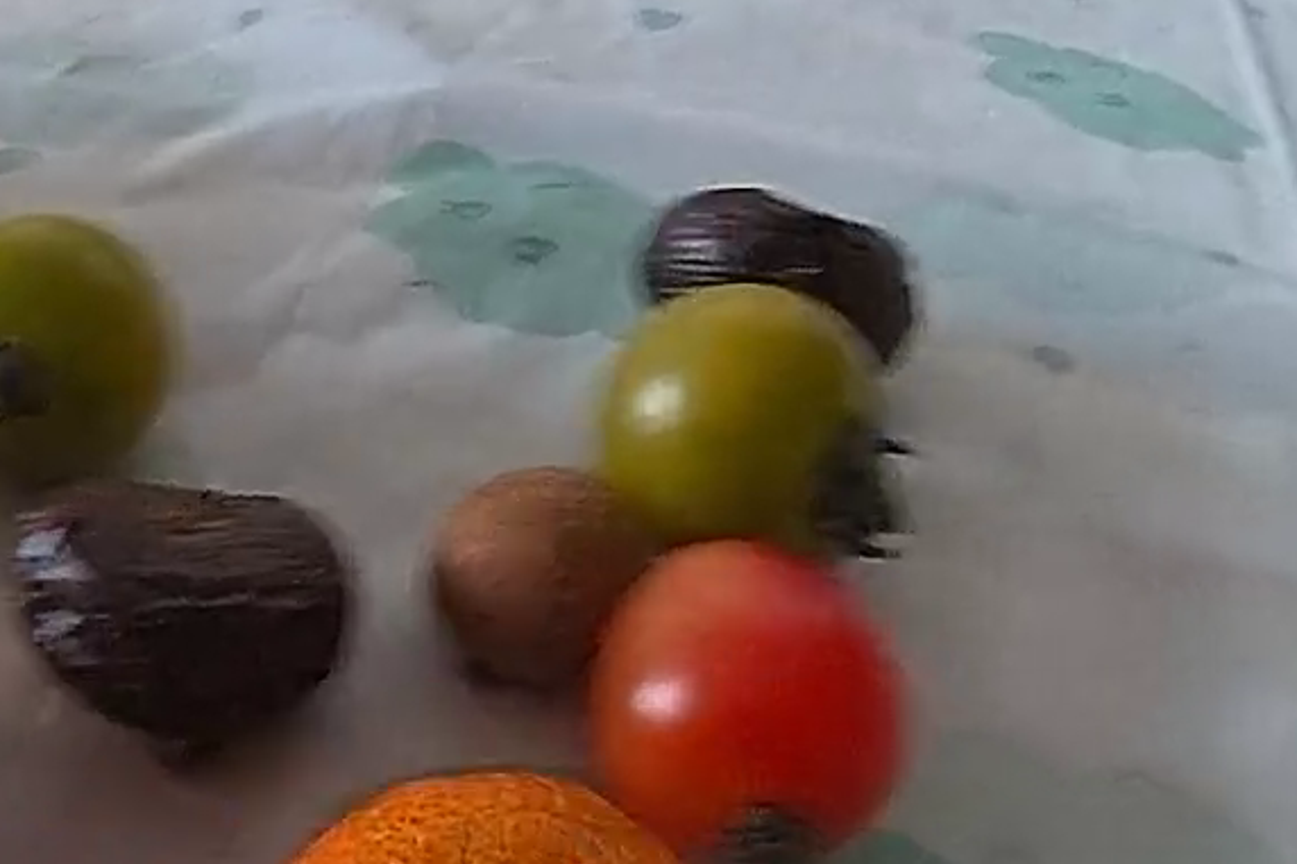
Query: From which side should air be blown at the dark brown fruit at 187,615 to move it away from the photo's middle, left or right?
Result: right
Query: Going to the red tomato at 742,697 after the dark brown fruit at 187,615, would the gripper head right or left?
Result: right
